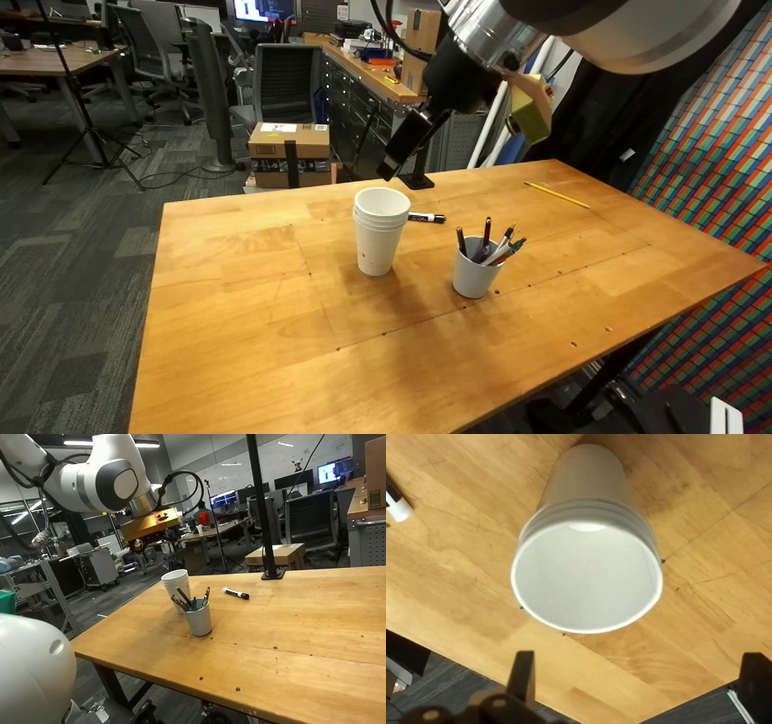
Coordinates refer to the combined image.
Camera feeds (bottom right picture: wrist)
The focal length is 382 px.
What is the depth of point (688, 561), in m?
0.380
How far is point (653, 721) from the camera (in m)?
2.349
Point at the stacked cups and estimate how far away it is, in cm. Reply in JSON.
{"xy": [588, 578], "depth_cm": 25.5}
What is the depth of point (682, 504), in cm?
33.5
